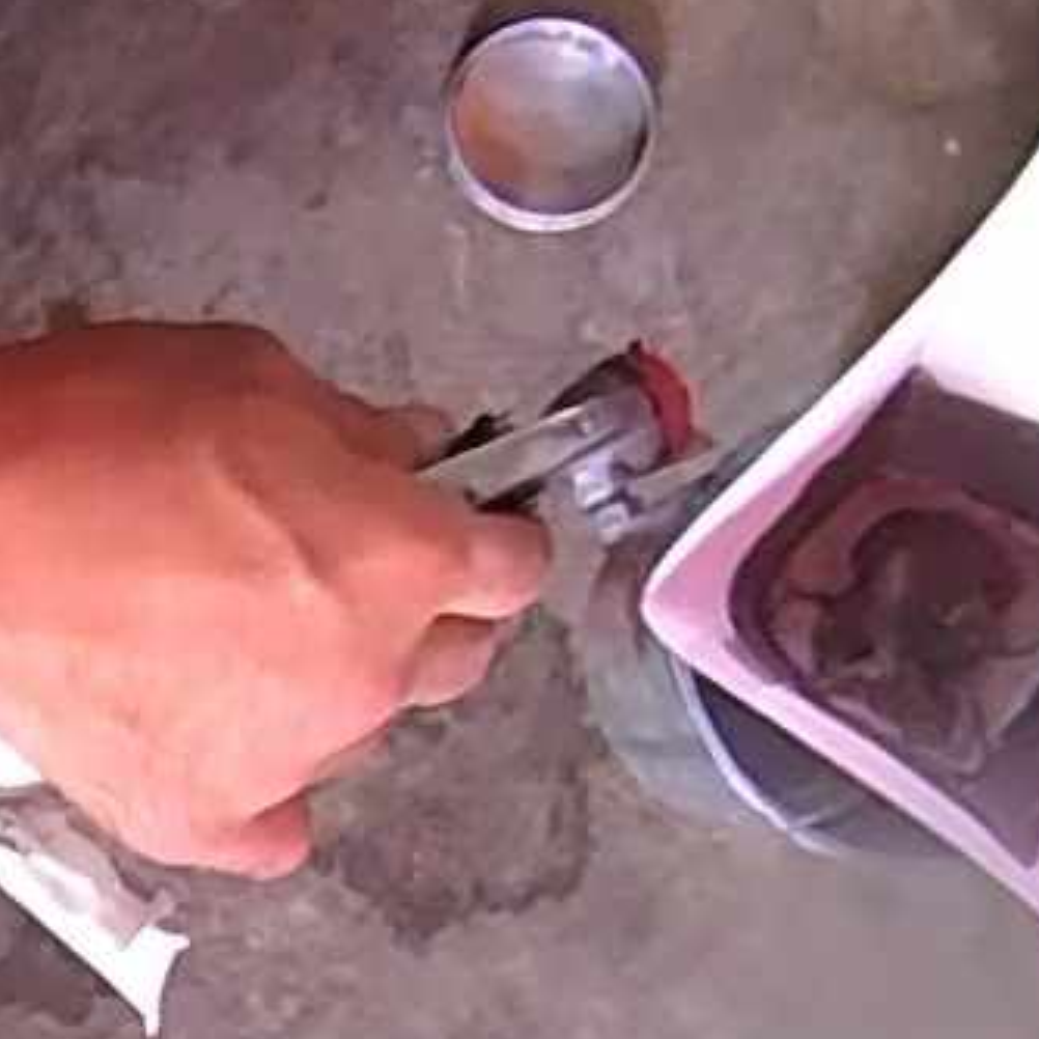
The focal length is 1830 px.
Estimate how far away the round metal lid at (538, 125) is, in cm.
67.9
